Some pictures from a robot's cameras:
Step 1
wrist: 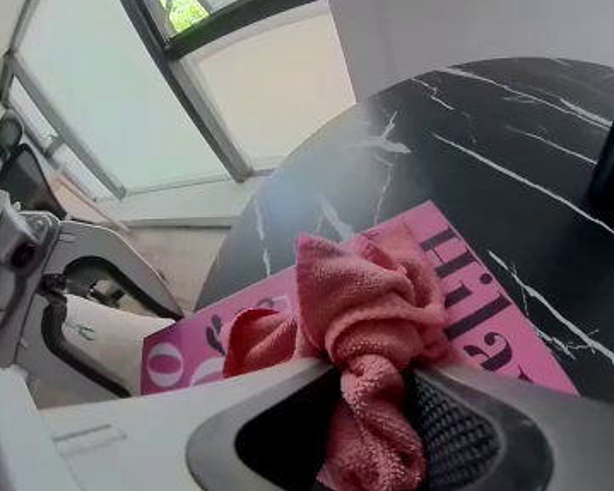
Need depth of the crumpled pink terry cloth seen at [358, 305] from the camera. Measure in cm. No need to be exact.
Relative to the camera, the crumpled pink terry cloth seen at [358, 305] sits at a depth of 10 cm.
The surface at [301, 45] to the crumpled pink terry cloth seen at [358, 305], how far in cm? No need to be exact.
In the real scene, the surface at [301, 45] and the crumpled pink terry cloth seen at [358, 305] are separated by 115 cm, point to point.
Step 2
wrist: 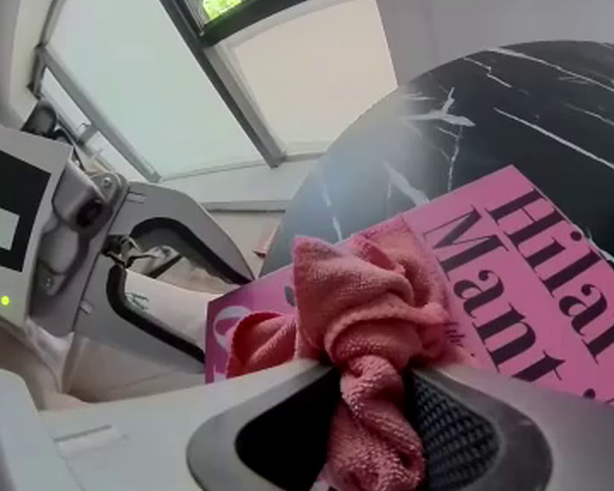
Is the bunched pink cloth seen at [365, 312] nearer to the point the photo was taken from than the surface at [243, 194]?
Yep.
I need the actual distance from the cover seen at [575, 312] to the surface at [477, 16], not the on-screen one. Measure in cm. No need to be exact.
Measured point to point, the cover seen at [575, 312] and the surface at [477, 16] are 70 cm apart.
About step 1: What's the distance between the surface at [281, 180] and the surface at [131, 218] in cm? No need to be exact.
The estimated distance from the surface at [131, 218] to the surface at [281, 180] is 264 cm.
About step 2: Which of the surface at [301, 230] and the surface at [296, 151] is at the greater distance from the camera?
Comparing how far the surface at [301, 230] and the surface at [296, 151] are from the camera, the farther is the surface at [296, 151].
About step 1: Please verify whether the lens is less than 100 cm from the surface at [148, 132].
Nope.
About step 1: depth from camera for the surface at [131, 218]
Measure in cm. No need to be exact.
The camera sees the surface at [131, 218] at a depth of 234 cm.
